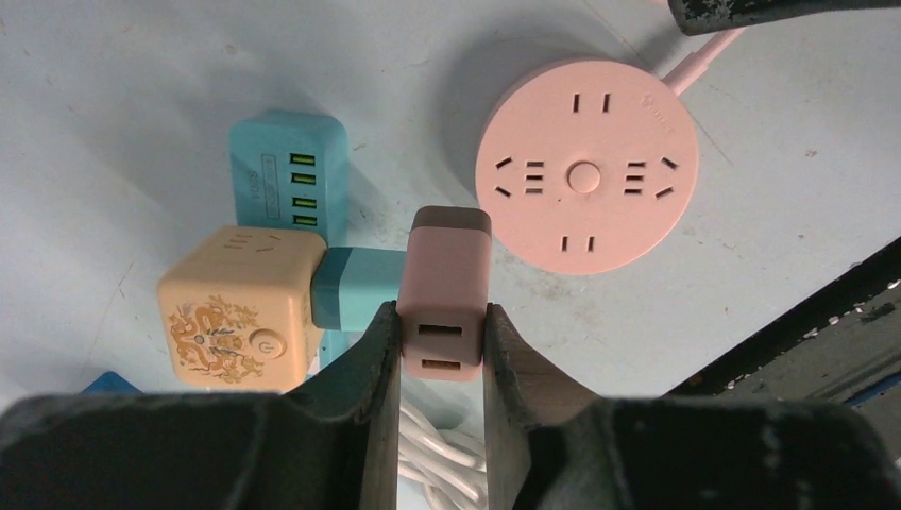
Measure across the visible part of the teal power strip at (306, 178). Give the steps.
Real span ≈ 5.4 cm
Endpoints: (233, 177), (347, 179)
Apparent span = √((347 - 233)² + (179 - 177)²) = 114 px
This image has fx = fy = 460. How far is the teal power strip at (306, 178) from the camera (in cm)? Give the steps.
Distance from the camera = focal length × real span / apparent span = 460 × 5.4 / 114 = 21.8 cm
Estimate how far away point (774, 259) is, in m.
0.25
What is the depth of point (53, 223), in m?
0.28
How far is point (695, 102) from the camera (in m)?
0.22
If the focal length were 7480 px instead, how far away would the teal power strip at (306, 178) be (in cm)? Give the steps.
Distance from the camera = focal length × real span / apparent span = 7480 × 5.4 / 114 = 354.3 cm
